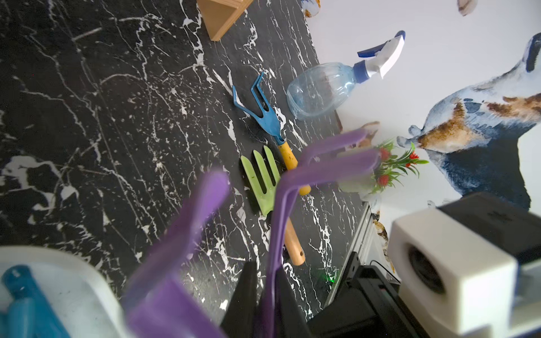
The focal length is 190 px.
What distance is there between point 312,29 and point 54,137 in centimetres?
59.5

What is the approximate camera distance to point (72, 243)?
14.2cm

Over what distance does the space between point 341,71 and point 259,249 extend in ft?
0.959

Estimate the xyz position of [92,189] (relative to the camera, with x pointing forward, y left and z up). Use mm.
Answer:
(154, 141, -19)

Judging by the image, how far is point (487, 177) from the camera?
43.4 cm

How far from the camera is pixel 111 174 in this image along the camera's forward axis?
0.164 m

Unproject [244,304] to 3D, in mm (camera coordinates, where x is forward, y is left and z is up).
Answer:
(66, 7, -45)

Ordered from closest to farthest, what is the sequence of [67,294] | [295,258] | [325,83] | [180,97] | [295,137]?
[67,294]
[180,97]
[295,258]
[325,83]
[295,137]

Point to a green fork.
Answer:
(266, 180)

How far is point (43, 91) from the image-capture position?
14.2cm

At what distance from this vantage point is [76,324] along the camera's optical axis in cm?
10.4

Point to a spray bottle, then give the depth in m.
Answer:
(319, 87), 0.333 m

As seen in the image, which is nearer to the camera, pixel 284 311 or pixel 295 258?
pixel 284 311

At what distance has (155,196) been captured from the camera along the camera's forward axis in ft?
0.607

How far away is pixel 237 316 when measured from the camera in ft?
0.201

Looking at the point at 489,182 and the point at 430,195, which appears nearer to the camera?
the point at 489,182

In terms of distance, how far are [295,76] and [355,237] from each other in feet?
1.349

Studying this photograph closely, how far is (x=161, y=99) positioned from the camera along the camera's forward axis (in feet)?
0.664

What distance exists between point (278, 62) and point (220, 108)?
0.182 meters
